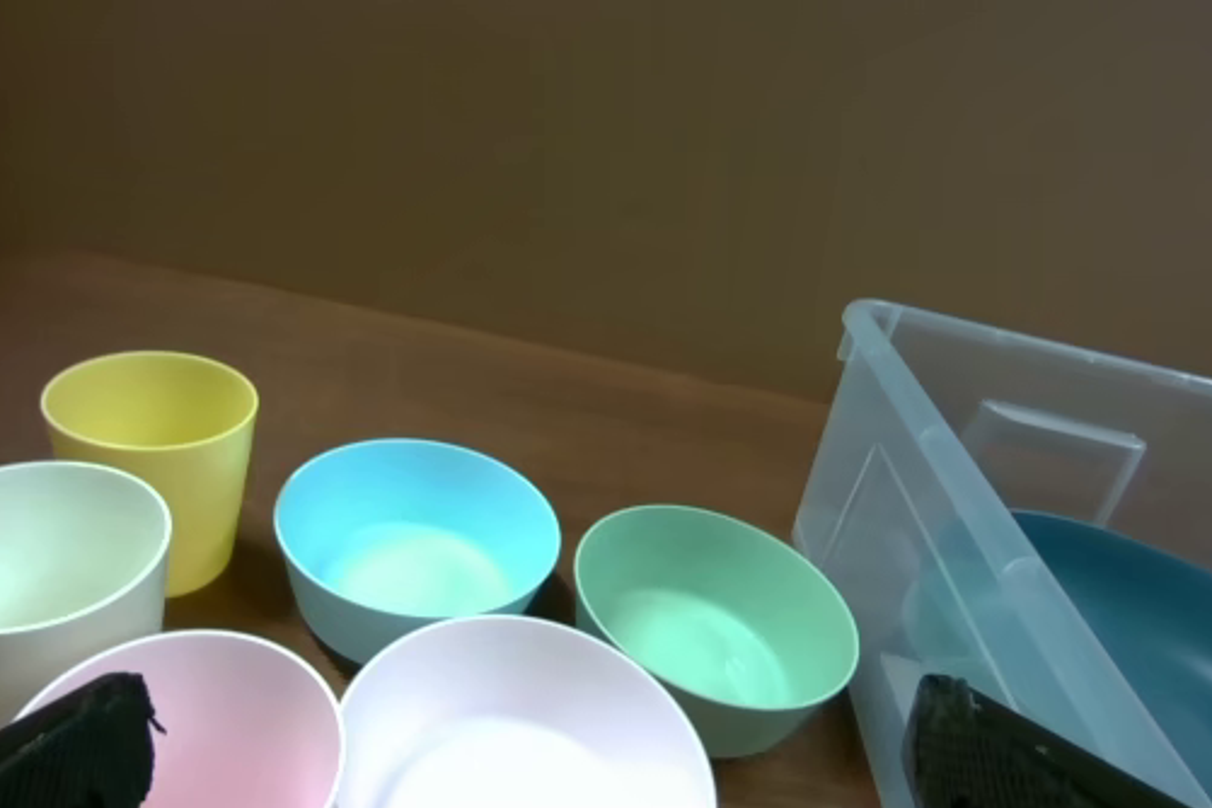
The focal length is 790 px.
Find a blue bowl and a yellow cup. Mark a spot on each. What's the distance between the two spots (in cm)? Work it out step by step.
Blue bowl: pixel (417, 528), depth ≈ 38.8 cm
Yellow cup: pixel (148, 410), depth ≈ 33.4 cm
Gap across the image ≈ 12.1 cm
Depth gap = 38.8 − 33.4 = 5.4 cm
Total distance = √(gap across the image² + depth gap²) = √(12.1² + 5.4²) = 13.3 cm
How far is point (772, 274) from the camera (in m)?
0.587
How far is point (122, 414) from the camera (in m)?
0.327
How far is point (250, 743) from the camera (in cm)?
21.8
